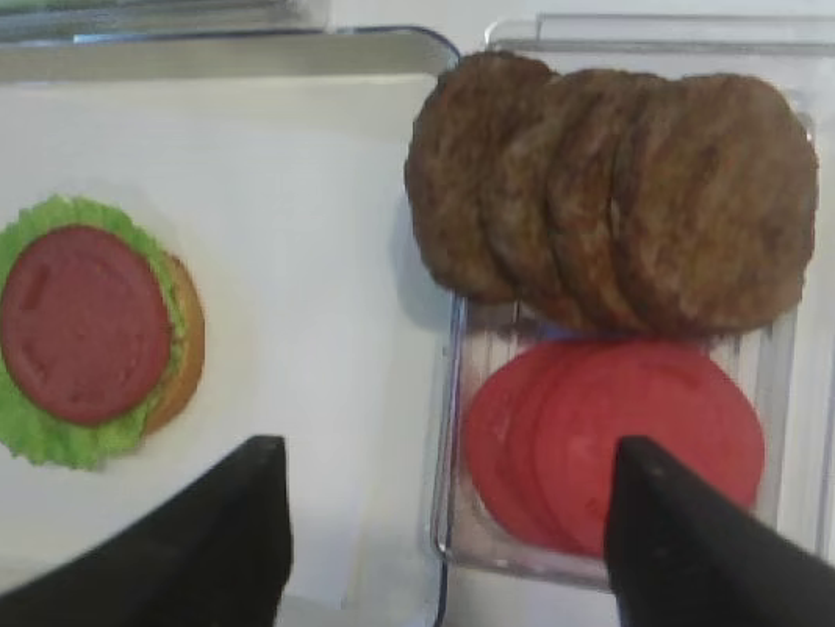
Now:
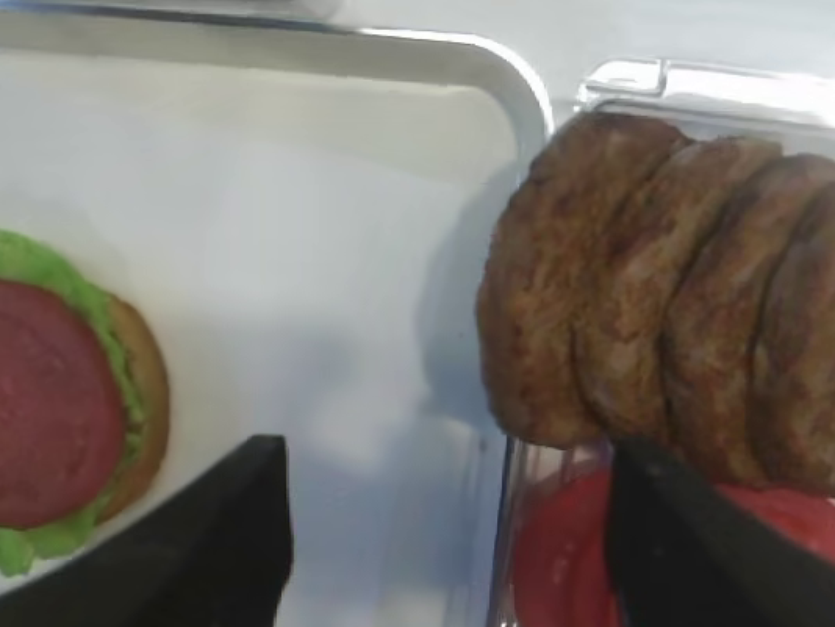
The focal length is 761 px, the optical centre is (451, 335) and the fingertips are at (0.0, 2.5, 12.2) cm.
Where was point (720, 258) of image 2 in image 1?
[577, 138]
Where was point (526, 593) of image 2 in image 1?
[475, 450]
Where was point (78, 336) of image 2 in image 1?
[138, 269]
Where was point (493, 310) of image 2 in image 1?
[414, 173]
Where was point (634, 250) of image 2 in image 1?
[515, 135]
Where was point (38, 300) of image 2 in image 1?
[109, 243]
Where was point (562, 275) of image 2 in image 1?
[463, 152]
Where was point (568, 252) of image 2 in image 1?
[466, 135]
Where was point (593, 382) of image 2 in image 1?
[496, 237]
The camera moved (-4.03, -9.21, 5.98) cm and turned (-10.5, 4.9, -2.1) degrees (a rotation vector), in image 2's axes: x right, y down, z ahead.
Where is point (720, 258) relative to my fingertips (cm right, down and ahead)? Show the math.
Same point in image 1: (577, 138)
Lens distortion: small
Without the rotation = (577, 138) rotated by (10.5, -4.9, 2.1) degrees = (527, -13)
Parallax in y = -13 − 258 = -271 px
Pixels from centre = -13 − 335 = -348 px
Depth = (focal length × move down − pixels from centre × move ahead) ÷ parallax = (761 × (-9.21) − (-348) × 5.98) ÷ (-271) = (-7008.81 − (-2081.04)) ÷ (-271) = -4927.77 ÷ (-271) = 18.2 cm
Right of the camera = (x − centre x) × depth ÷ focal length = (720 − 451) × 18.2 ÷ 761 = 6.4 cm
Down from the camera = (y − centre y) × depth ÷ focal length = (258 − 335) × 18.2 ÷ 761 = -1.8 cm
Offset = (right, down, depth) − fingertips = (6.4, -1.8, 18.2) − (0.0, 2.5, 12.2) = (6.4, -4.3, 6.0) cm
Between the fingers? no
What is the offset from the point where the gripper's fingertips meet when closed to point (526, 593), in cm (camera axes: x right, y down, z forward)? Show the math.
Same point in image 1: (475, 450)
Lens distortion: small
Without the rotation = (475, 450) rotated by (10.5, -4.9, 2.1) degrees = (408, 309)
Parallax in y = 309 − 593 = -284 px
Pixels from centre = 309 − 335 = -26 px
Depth = (focal length × move down − pixels from centre × move ahead) ÷ parallax = (761 × (-9.21) − (-26) × 5.98) ÷ (-284) = (-7008.81 − (-155.48)) ÷ (-284) = -6853.33 ÷ (-284) = 24.1 cm
Right of the camera = (x − centre x) × depth ÷ focal length = (526 − 451) × 24.1 ÷ 761 = 2.4 cm
Down from the camera = (y − centre y) × depth ÷ focal length = (593 − 335) × 24.1 ÷ 761 = 8.2 cm
Offset = (right, down, depth) − fingertips = (2.4, 8.2, 24.1) − (0.0, 2.5, 12.2) = (2.4, 5.7, 11.9) cm
Between the fingers? no
